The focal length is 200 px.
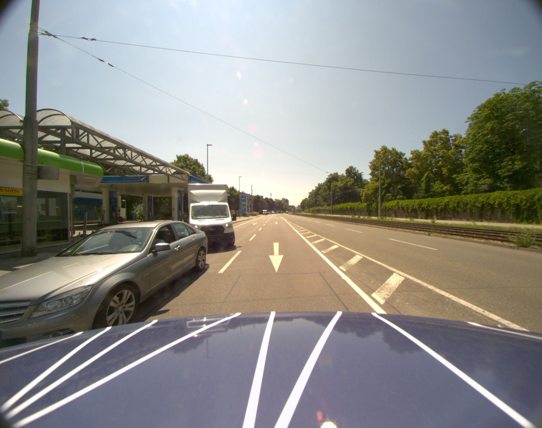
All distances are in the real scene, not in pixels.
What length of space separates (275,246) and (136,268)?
6769 mm

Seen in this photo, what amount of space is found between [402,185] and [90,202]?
52.2 metres

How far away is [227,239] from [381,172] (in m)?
43.4

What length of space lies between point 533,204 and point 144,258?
26861 mm

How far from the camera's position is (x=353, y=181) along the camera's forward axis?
6449cm

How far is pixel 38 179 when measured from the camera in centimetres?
721

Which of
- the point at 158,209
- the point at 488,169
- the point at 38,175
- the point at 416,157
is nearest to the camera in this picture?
the point at 38,175

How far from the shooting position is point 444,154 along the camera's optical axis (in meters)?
31.7

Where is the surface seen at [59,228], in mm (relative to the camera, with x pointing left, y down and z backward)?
(13752, 968, -12989)

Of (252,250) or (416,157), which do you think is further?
(416,157)

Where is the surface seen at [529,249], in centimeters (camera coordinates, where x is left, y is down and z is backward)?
(-959, 133, -714)

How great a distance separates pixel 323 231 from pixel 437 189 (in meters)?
25.8

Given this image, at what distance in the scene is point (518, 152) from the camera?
18968 mm

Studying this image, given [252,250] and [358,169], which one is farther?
[358,169]

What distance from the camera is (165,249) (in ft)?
13.9

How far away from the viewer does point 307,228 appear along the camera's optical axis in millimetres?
17999

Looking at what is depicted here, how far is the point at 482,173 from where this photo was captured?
2206 cm

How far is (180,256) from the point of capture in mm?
4361

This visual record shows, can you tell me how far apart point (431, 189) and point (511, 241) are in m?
27.0

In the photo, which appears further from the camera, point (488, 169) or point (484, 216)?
point (488, 169)

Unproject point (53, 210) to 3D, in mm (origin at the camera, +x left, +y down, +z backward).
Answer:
(13851, -200, -12712)

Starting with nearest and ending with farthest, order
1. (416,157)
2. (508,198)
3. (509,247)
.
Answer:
1. (509,247)
2. (508,198)
3. (416,157)

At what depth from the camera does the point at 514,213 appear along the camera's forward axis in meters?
17.1
